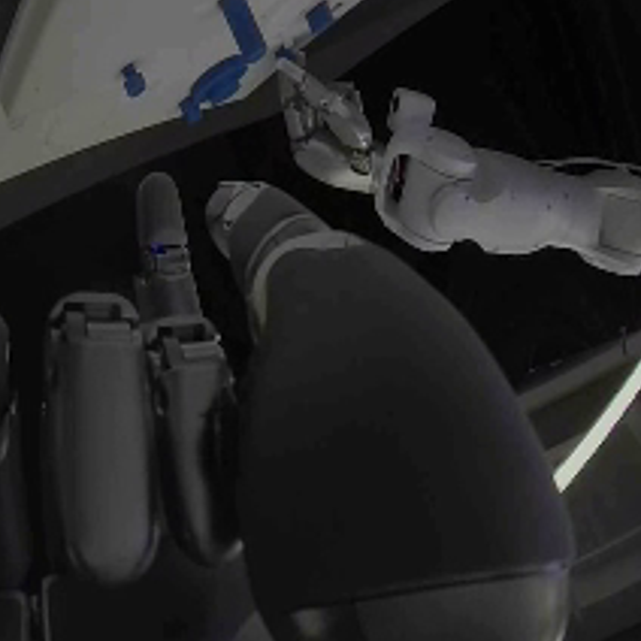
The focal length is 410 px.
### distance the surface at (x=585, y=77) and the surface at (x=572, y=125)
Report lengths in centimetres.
14.8

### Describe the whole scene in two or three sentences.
A dark robotic hand fills much of the foreground, seen from its wrist. Beyond it, a pale robot arm reaches in from the right, with its hand near a light-coloured surface that has several blue parts on it. The rest of the scene is dim, with a bright strip at the right edge.

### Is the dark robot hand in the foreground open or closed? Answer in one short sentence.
It is partly open, with one finger extended.

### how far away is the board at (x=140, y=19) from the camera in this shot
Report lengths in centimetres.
16.7

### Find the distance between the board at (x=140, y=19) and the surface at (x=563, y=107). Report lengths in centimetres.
153.8

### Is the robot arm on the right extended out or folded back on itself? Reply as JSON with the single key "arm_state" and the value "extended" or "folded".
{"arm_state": "extended"}

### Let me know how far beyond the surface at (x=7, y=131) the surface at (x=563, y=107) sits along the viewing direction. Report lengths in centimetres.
108.0

